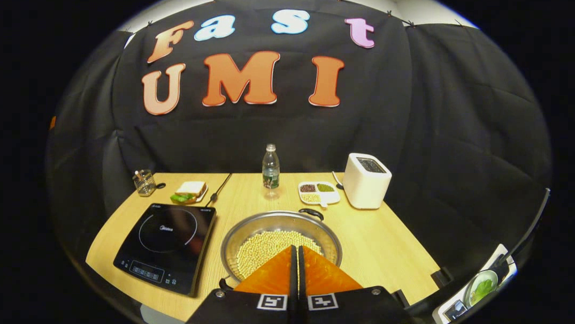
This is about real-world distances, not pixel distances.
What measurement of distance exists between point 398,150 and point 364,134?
10.13 inches

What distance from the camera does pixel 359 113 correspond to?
79.4 cm

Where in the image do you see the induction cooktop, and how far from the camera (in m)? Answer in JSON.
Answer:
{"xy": [165, 248], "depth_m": 0.294}

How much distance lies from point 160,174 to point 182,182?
213 mm

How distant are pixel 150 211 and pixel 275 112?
2.253 ft

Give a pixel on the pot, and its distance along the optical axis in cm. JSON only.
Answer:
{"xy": [281, 243], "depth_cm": 40.4}

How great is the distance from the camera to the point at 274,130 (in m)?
0.80

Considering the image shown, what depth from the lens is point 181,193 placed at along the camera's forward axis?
55.4 cm

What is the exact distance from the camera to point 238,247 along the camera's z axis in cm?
37.3

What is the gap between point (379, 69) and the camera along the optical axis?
0.69m

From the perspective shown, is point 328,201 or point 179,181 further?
point 179,181

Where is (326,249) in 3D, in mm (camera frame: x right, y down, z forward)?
(92, 239, 361)

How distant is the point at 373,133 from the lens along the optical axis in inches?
32.75

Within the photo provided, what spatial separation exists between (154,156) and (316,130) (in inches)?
38.55

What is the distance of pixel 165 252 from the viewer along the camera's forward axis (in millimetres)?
282

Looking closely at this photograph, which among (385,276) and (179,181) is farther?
(179,181)

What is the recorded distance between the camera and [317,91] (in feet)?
2.43

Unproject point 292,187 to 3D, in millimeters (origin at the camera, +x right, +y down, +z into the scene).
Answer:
(20, 122, 729)

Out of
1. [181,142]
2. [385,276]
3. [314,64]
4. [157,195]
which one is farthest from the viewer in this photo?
[181,142]
